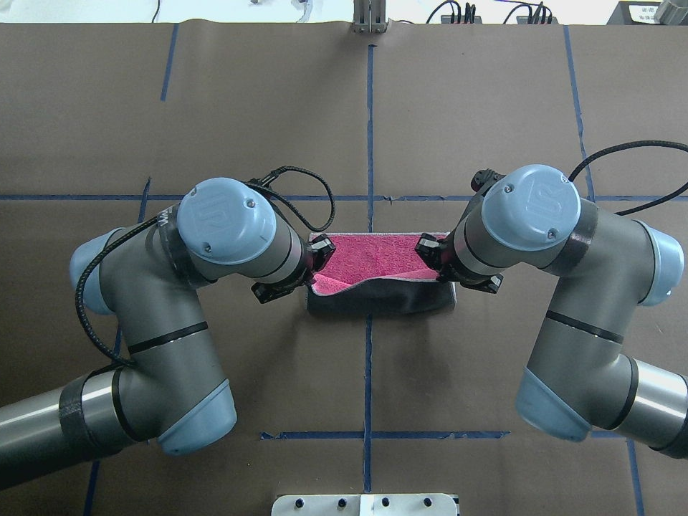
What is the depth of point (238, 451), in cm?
74.4
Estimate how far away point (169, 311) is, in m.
0.46
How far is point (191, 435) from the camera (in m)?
0.46
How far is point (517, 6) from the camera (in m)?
1.18
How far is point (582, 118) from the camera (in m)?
0.96
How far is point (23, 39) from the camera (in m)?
1.02
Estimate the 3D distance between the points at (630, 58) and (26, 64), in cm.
120.7
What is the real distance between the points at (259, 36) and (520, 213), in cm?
81.0
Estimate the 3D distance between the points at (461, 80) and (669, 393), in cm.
71.8
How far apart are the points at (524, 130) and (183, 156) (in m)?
0.64
